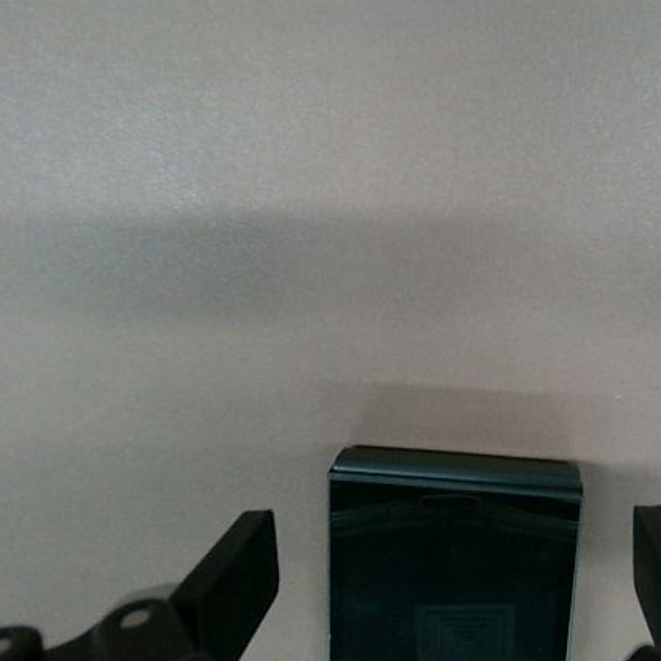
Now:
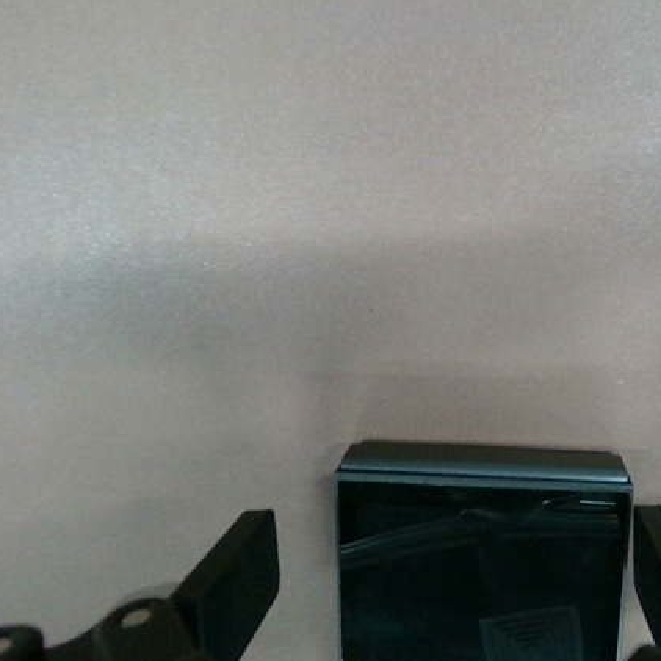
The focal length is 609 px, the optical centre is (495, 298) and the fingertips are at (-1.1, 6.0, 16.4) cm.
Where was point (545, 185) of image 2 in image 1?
[583, 216]
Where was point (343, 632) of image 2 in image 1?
[332, 611]
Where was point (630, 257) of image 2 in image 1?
[645, 290]
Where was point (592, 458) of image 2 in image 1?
[560, 468]
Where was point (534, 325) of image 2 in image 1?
[551, 335]
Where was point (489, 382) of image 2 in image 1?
[480, 397]
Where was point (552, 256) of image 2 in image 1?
[577, 277]
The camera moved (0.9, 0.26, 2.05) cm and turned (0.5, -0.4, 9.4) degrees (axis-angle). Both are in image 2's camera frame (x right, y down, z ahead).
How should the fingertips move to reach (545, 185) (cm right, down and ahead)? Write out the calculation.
Same point in image 1: (583, 216)
Lens distortion: small
With the camera's turn undone = (583, 216) rotated by (-0.5, 0.4, -9.4) degrees = (573, 208)
Parallax in x = 573 - 545 = 28 px
Pixels from centre = 573 - 495 = 78 px
Depth = (focal length * move right - pixels from centre * move ahead) / parallax = (609 * 0.9 - 78 * 2.05) / 28 = (548.1 - 159.9) / 28 = 388.2 / 28 = 13.9 cm
Right of the camera = (x - centre x) * depth / focal length = (545 - 495) * 13.9 / 609 = 1.1 cm
Down from the camera = (y - centre y) * depth / focal length = (185 - 298) * 13.9 / 609 = -2.6 cm
Offset = (right, down, depth) - fingertips = (1.1, -2.6, 13.9) - (-1.1, 6.0, 16.4) = (2.2, -8.6, -2.5) cm
Is that point where the fingertips would close? no
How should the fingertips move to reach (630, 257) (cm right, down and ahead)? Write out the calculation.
Same point in image 1: (645, 290)
Lens distortion: small
With the camera's turn undone = (645, 290) rotated by (-0.5, 0.4, -9.4) degrees = (647, 271)
Parallax in x = 647 - 630 = 17 px
Pixels from centre = 647 - 495 = 152 px
Depth = (focal length * move right - pixels from centre * move ahead) / parallax = (609 * 0.9 - 152 * 2.05) / 17 = (548.1 - 311.6) / 17 = 236.5 / 17 = 13.9 cm
Right of the camera = (x - centre x) * depth / focal length = (630 - 495) * 13.9 / 609 = 3.1 cm
Down from the camera = (y - centre y) * depth / focal length = (257 - 298) * 13.9 / 609 = -0.9 cm
Offset = (right, down, depth) - fingertips = (3.1, -0.9, 13.9) - (-1.1, 6.0, 16.4) = (4.2, -6.9, -2.5) cm
Is that point where the fingertips would close? no
